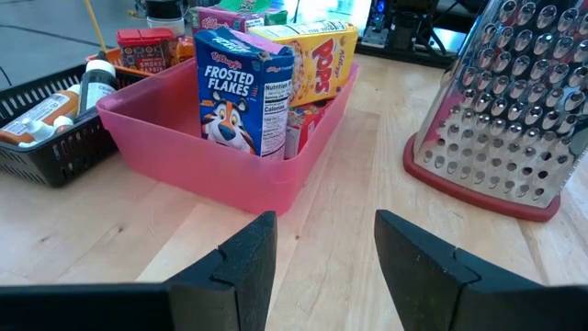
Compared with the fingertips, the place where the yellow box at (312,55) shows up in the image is higher.
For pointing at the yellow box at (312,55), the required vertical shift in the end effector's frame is up.
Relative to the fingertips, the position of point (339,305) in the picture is lower.
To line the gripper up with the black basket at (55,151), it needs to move 207mm to the left.
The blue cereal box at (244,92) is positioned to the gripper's left.
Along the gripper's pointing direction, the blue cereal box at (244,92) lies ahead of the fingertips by 145mm.
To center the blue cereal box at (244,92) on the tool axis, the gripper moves 51mm to the left and 32mm up.
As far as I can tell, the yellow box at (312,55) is 302mm from the camera.
